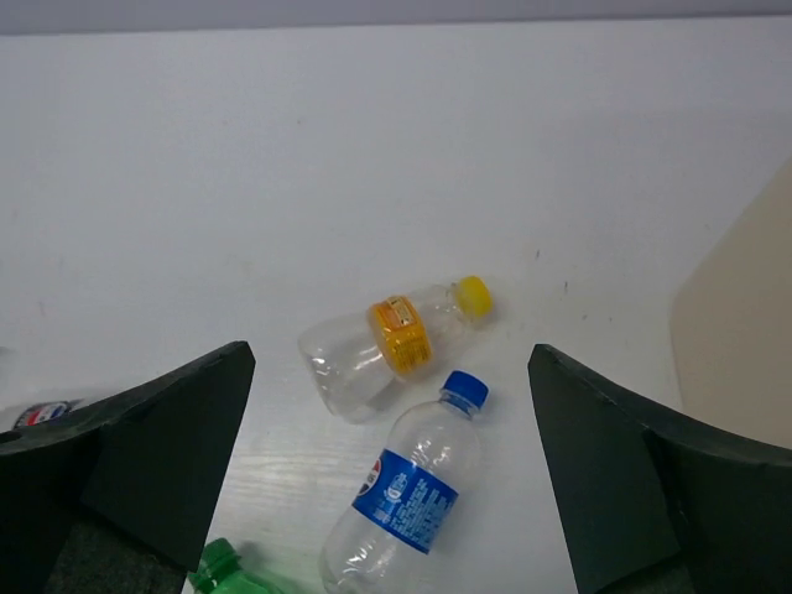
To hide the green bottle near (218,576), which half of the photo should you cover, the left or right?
left

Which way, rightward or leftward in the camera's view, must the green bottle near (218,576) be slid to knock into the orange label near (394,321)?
rightward

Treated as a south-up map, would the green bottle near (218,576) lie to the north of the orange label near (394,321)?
yes

